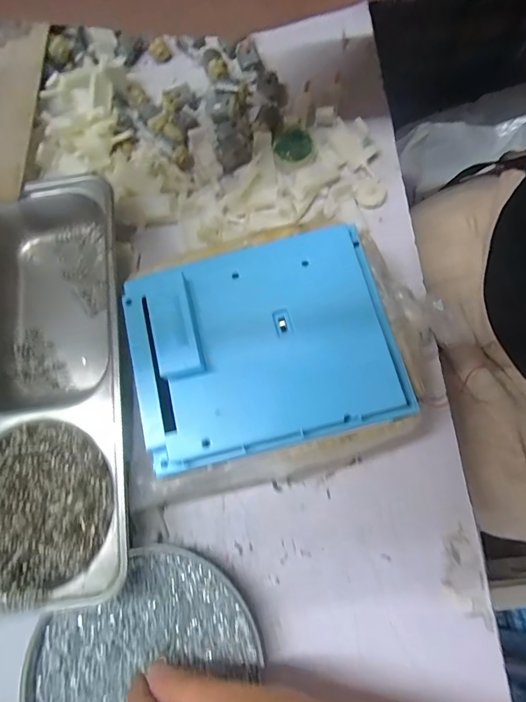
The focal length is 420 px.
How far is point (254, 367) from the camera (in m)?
0.246
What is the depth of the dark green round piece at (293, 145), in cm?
33.6
